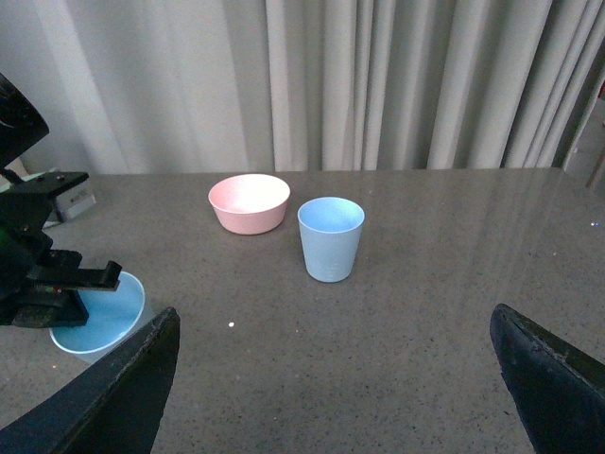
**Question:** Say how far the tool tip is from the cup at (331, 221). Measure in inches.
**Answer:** Distance is 14.8 inches.

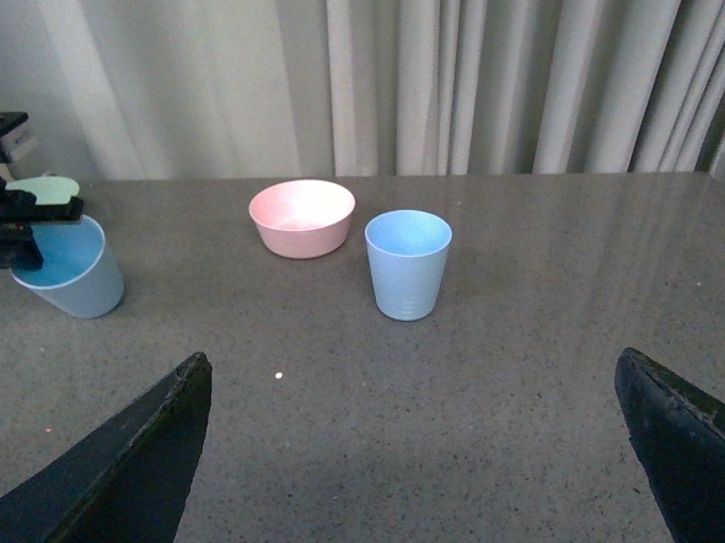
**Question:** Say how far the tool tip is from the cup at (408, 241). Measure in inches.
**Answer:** Distance is 14.8 inches.

